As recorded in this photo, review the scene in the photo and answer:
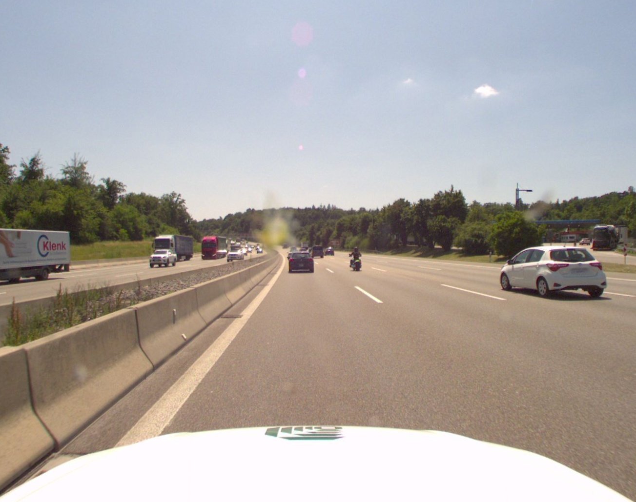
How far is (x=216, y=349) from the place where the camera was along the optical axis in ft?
24.1

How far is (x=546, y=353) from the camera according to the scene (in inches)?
271

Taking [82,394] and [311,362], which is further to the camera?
[311,362]

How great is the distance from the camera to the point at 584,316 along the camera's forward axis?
10.0 meters

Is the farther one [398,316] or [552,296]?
[552,296]

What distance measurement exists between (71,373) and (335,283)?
56.3 feet

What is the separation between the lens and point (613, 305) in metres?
11.8

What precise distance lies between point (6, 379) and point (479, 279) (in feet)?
69.1

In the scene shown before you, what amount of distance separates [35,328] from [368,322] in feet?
19.7

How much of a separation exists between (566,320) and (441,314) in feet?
8.06

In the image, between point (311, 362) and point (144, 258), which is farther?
point (144, 258)

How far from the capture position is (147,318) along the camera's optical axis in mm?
6389

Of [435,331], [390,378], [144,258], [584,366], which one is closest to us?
[390,378]

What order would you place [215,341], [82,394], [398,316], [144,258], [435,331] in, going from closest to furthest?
[82,394] < [215,341] < [435,331] < [398,316] < [144,258]

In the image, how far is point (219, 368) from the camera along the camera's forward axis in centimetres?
613

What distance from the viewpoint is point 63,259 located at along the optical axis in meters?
30.2

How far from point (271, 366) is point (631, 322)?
7.21 metres

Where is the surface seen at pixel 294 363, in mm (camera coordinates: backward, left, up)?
(-6442, 336, -1506)

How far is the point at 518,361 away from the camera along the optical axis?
6.35m

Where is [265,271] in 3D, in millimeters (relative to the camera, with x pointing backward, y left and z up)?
(-29052, 3291, -1246)

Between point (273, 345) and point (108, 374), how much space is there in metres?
3.34

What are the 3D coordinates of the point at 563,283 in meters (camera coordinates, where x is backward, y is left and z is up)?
(-13.15, -6.61, -0.86)

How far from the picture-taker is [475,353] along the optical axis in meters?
6.95
